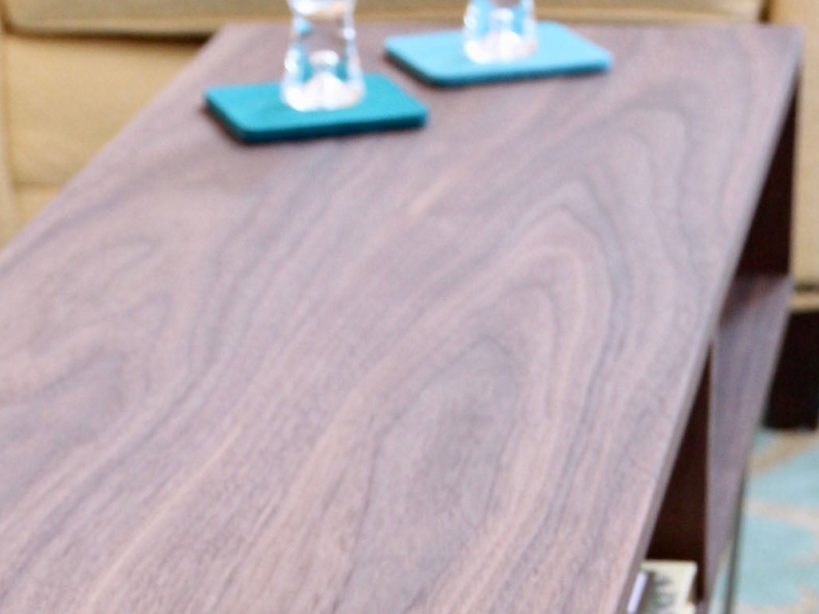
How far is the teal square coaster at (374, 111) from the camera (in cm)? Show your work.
Endpoints: (219, 119), (422, 102)
Physical size ≈ 12.1 cm
Size in pixels = sqrt((422 - 219)^2 + (119 - 102)^2) = 204 px
Focal length ≈ 4030 px
Distance from the camera = focal length * physical size / size in pixels = 4030 * 12.1 / 204 = 239.0 cm
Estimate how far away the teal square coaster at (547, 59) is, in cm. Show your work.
Endpoints: (400, 65), (599, 45)
Physical size ≈ 12.3 cm
Size in pixels = sqrt((599 - 400)^2 + (65 - 45)^2) = 200 px
Distance from the camera = focal length * physical size / size in pixels = 4030 * 12.3 / 200 = 247.8 cm
